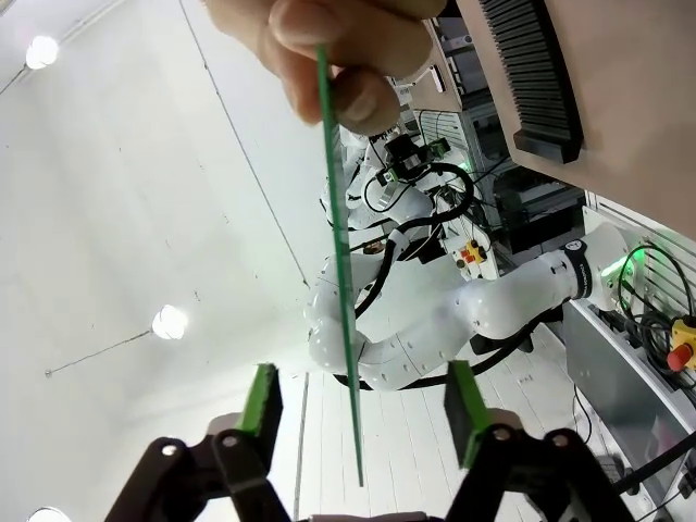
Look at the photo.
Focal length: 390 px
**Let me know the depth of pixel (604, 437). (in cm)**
Roughly 99.5 centimetres from the viewpoint.

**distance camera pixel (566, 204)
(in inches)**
It's roughly 74.5 inches from the lens.

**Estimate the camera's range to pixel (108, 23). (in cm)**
353.6 centimetres, roughly.

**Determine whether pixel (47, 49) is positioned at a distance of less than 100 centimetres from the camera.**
No

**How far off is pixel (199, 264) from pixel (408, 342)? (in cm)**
Just about 487.8 centimetres.

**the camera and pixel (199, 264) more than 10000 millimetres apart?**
No

